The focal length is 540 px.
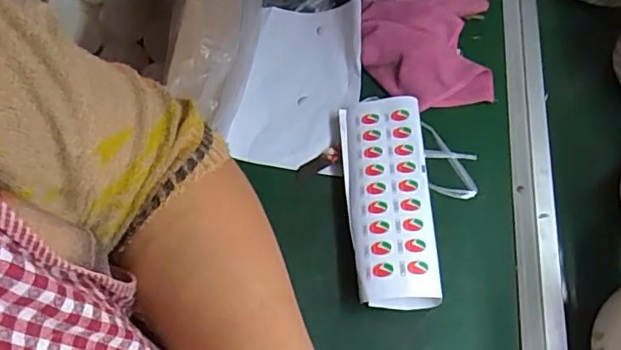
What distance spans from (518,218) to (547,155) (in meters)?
0.08

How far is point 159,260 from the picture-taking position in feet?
0.95

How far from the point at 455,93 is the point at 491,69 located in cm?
5.3

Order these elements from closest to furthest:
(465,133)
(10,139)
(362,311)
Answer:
(10,139)
(362,311)
(465,133)

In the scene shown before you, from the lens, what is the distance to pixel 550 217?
0.56 metres

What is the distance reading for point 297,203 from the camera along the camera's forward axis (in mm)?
599

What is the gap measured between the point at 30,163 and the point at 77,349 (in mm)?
80

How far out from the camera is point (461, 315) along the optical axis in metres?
0.53

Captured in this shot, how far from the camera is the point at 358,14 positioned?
66.0 cm

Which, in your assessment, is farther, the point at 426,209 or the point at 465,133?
the point at 465,133

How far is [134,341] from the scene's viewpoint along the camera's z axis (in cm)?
24.8

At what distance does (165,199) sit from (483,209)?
1.257 feet

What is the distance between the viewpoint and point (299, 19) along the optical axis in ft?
2.32

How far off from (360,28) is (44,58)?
460mm

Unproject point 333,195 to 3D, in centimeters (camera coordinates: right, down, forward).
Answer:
(2.6, 2.3, 59.8)

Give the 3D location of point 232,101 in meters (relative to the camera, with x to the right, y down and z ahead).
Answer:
(-0.087, -0.082, 0.608)

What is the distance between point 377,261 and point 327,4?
0.36 meters

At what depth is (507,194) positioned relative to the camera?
0.57m

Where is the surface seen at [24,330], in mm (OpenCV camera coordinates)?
(-107, 58, 203)

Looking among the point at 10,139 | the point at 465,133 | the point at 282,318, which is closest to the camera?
the point at 10,139

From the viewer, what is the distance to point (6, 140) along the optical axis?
0.713 feet

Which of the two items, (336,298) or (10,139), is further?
(336,298)
